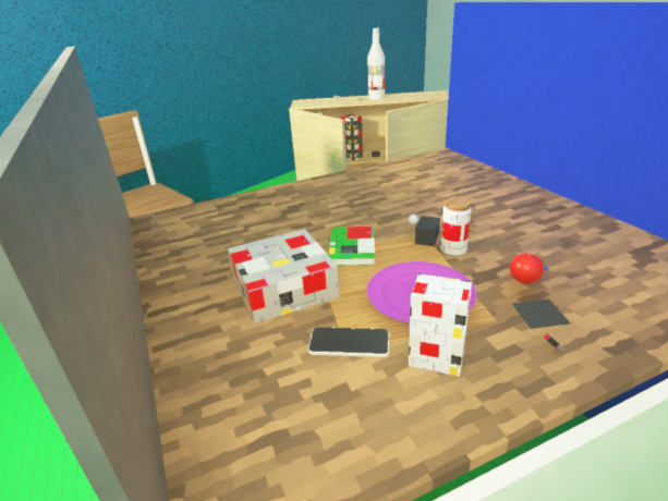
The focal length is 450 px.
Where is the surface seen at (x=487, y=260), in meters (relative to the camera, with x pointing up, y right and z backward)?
(-0.026, 0.380, -1.118)

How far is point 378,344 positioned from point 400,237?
44.3 cm

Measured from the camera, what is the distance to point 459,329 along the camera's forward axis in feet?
2.453

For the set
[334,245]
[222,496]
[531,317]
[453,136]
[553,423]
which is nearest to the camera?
[222,496]

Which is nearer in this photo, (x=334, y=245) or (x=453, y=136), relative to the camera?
(x=334, y=245)

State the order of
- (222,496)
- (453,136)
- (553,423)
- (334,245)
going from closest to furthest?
(222,496), (553,423), (334,245), (453,136)

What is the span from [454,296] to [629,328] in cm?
41.1

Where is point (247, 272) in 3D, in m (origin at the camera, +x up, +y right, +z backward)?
(-0.048, -0.186, -0.973)

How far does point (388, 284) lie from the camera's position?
104.1 centimetres

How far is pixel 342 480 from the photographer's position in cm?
64.3

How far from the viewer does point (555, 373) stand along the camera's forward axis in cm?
79.3

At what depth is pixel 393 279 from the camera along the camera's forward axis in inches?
41.63

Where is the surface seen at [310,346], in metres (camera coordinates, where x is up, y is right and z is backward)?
(-0.187, -0.047, -0.875)

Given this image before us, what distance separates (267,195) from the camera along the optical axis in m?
1.558

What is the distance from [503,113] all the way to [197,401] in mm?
1333

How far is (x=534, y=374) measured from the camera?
794 millimetres

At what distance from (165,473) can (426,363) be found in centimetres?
45.8

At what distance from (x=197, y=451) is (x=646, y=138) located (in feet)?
4.053

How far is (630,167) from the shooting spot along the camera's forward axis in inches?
46.92

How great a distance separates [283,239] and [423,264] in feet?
1.123

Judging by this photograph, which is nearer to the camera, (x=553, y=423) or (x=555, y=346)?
(x=553, y=423)

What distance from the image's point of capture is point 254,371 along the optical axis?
838 millimetres
